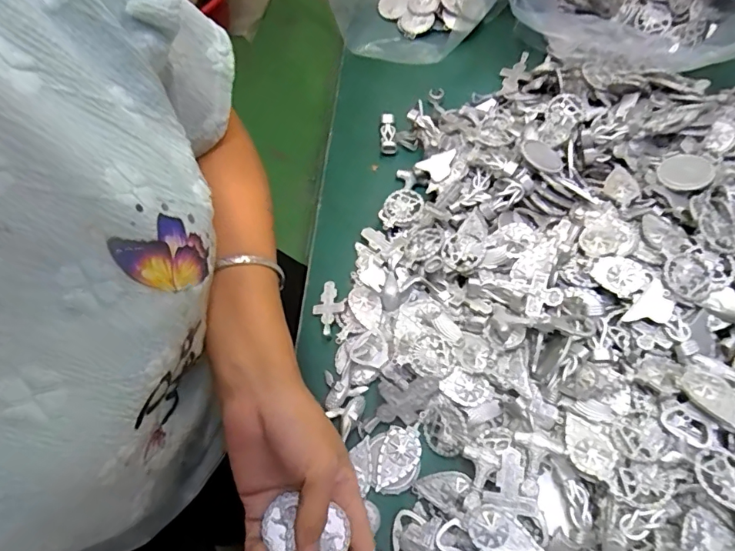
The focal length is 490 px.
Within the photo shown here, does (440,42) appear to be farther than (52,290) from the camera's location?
Yes

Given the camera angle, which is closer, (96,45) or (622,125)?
(96,45)

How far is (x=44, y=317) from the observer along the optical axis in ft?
0.66

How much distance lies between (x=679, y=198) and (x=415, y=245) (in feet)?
0.69

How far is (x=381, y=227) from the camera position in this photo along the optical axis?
0.43 meters

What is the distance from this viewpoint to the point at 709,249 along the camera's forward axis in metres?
0.35

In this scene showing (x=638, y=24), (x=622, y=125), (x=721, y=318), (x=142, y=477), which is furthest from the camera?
(x=638, y=24)

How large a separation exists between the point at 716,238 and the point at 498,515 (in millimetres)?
247

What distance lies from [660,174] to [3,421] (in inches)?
18.17

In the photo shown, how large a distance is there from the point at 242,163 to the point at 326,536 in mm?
258

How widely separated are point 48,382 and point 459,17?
1.685 ft

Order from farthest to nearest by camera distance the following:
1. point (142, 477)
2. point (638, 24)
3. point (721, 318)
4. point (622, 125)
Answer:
point (638, 24) > point (622, 125) > point (721, 318) > point (142, 477)

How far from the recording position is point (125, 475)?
239 millimetres

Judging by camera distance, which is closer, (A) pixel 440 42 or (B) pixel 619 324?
(B) pixel 619 324

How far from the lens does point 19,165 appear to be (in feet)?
0.61

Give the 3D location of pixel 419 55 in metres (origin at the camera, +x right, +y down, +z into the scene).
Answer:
(0.057, -0.240, 0.535)

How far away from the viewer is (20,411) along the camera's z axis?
192 millimetres

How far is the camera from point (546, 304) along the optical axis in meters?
0.36

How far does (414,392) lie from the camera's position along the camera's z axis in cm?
34.6

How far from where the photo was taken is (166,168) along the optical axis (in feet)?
0.80

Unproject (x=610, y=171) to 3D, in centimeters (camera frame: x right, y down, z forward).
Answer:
(21.3, -9.0, 42.9)

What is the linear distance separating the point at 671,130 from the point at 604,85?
0.08 meters

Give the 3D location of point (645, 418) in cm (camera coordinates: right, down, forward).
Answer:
(17.8, 9.2, 31.5)
